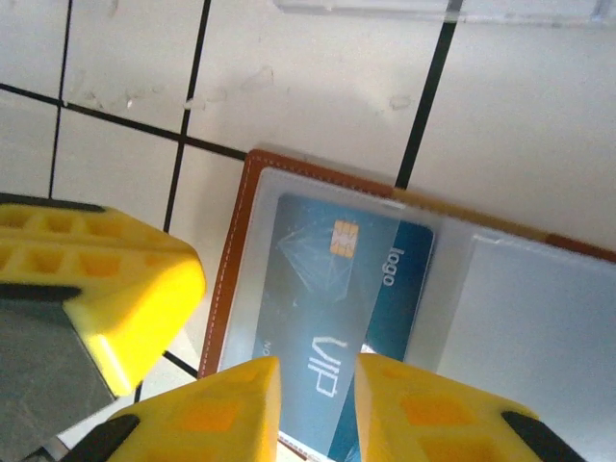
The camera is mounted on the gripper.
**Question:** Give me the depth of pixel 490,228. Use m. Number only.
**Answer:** 0.104

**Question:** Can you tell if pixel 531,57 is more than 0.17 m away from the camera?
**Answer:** No.

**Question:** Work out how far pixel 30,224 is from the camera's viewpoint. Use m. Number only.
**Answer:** 0.105

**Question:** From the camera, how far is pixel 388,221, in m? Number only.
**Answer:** 0.116

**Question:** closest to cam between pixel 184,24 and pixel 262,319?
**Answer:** pixel 262,319

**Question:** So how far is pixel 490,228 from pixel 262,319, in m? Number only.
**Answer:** 0.083

